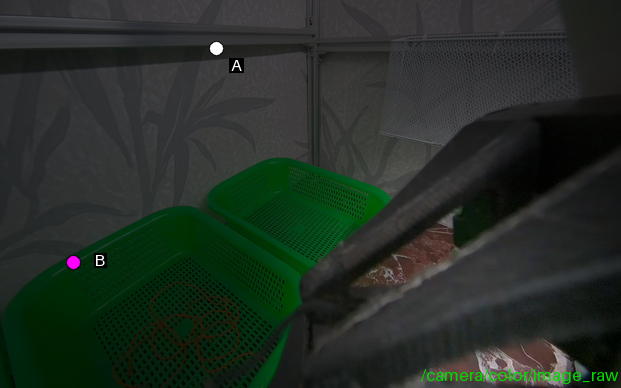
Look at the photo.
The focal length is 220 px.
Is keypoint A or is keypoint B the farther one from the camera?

keypoint A

